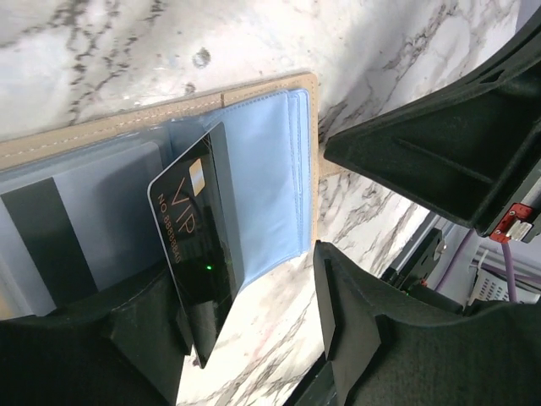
Query: If I'm looking through this camera, how far away is the card holder at 169,118? Report lengths in mm. A rough figure will do. Tell me briefly.
Result: Maybe 124 mm.
Query: If I'm looking through this camera, how far away is the black VIP credit card at 199,241? Report lengths in mm. A rough figure will do. Tell me briefly.
Result: Maybe 123 mm.
Query: Gripper needs to go left or right to reach the card holder at 169,118? Tell me briefly.
Result: left
Query: Does the black VIP credit card at 199,241 lie on the left-hand or right-hand side of the gripper? Tell me briefly.
Result: Left!
